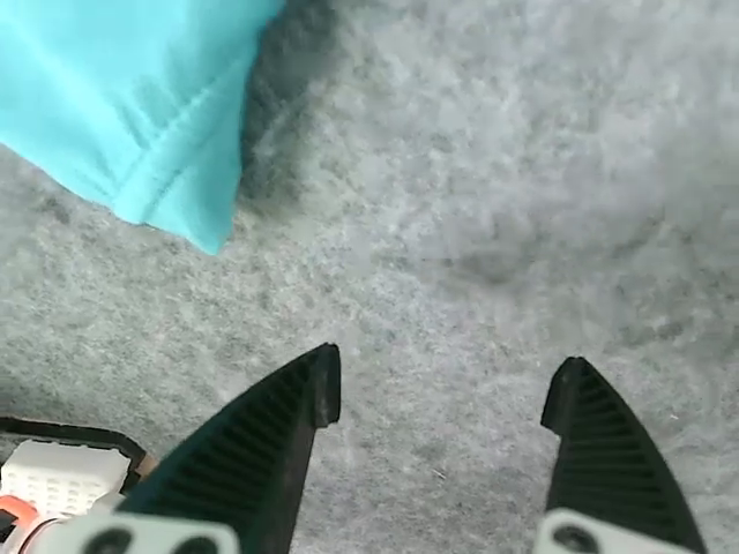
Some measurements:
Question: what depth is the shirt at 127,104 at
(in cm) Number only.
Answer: 11

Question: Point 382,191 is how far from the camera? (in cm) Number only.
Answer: 14

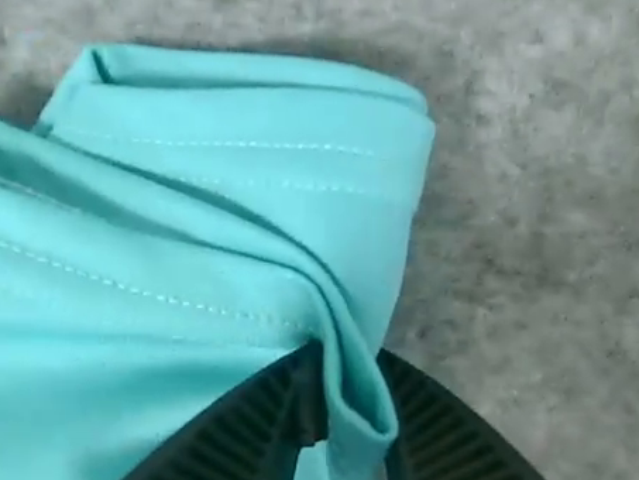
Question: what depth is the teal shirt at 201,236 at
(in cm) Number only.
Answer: 13

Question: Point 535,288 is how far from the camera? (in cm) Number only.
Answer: 14

